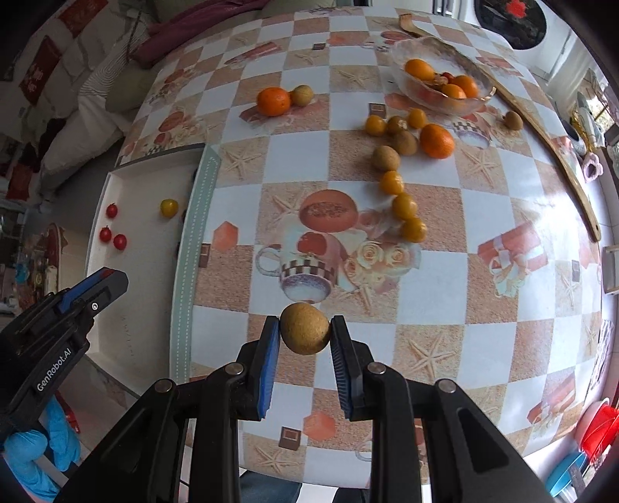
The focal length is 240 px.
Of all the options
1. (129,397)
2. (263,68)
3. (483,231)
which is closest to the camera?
(483,231)

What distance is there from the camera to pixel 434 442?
4.8 cm

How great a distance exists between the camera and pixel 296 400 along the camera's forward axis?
0.19 m

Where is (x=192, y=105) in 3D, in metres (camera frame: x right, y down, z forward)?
(-0.176, -0.249, 0.283)

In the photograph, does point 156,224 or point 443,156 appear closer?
point 443,156

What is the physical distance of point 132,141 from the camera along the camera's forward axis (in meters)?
0.31

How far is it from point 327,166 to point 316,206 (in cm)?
4.4

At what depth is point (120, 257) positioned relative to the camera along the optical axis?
0.856ft

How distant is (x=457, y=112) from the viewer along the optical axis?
0.581 ft

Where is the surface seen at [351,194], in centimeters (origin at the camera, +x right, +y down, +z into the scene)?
(4.3, -6.4, 21.0)

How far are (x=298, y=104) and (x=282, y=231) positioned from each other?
0.506 feet

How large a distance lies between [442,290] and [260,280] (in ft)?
0.54

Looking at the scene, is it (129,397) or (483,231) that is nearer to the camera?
(483,231)

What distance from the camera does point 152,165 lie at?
0.26 m

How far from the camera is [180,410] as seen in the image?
6.0cm

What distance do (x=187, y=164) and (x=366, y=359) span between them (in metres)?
0.29

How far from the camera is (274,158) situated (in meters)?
0.23

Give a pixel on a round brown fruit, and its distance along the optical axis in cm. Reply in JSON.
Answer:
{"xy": [305, 328], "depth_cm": 10.7}
